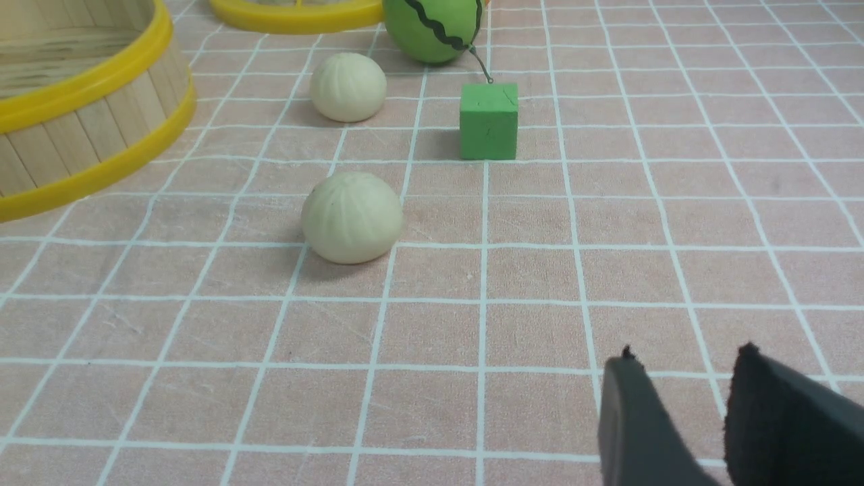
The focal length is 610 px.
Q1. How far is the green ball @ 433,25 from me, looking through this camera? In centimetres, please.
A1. 45.0 centimetres

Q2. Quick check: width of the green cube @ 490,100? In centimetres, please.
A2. 3.6 centimetres

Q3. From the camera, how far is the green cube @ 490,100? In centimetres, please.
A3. 38.5 centimetres

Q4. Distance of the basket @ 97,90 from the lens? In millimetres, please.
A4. 366 millimetres

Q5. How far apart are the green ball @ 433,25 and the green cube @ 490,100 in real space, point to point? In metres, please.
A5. 0.102 metres

